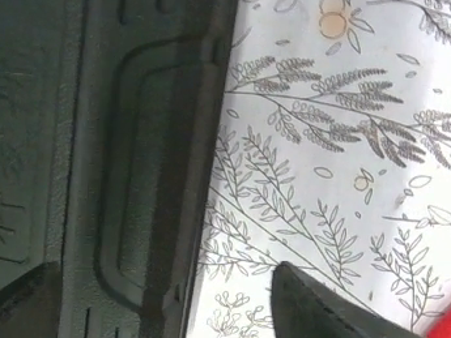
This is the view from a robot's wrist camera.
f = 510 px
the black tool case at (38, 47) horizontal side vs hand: left
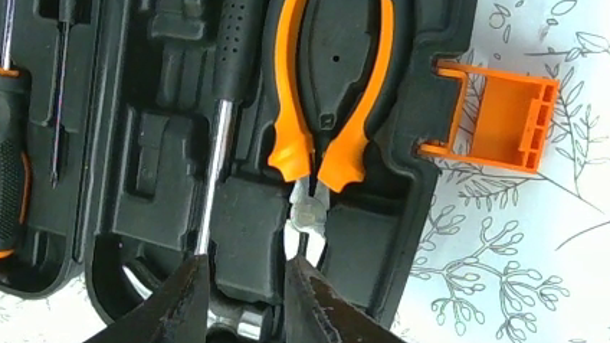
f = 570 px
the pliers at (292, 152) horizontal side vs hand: right
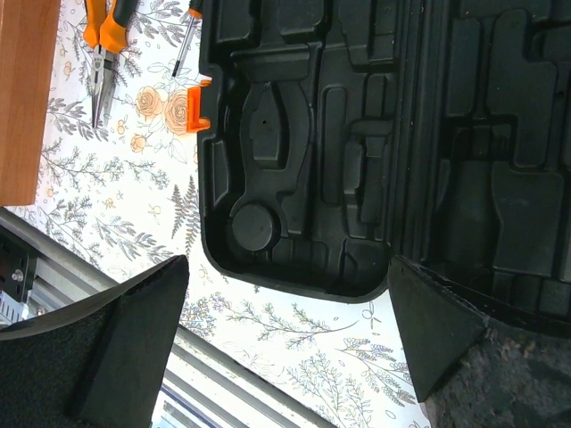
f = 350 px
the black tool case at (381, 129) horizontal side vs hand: right
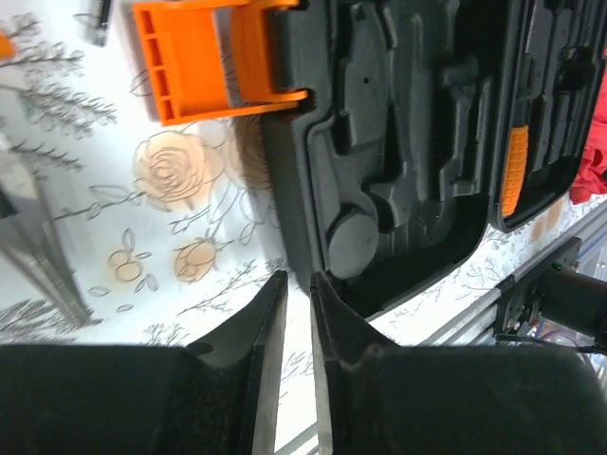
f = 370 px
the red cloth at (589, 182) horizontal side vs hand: right
